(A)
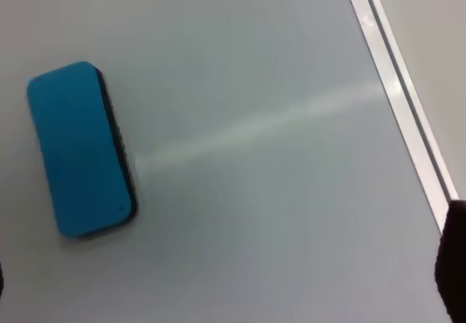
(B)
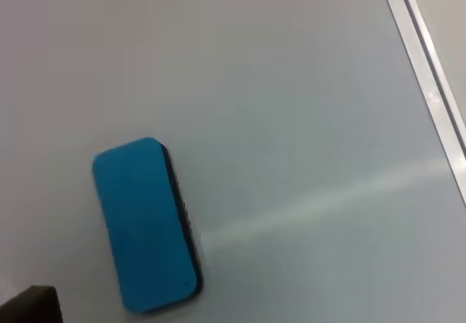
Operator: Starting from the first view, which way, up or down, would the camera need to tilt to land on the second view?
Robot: up
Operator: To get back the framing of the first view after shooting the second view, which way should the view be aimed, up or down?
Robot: down
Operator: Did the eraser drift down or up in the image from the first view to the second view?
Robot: down
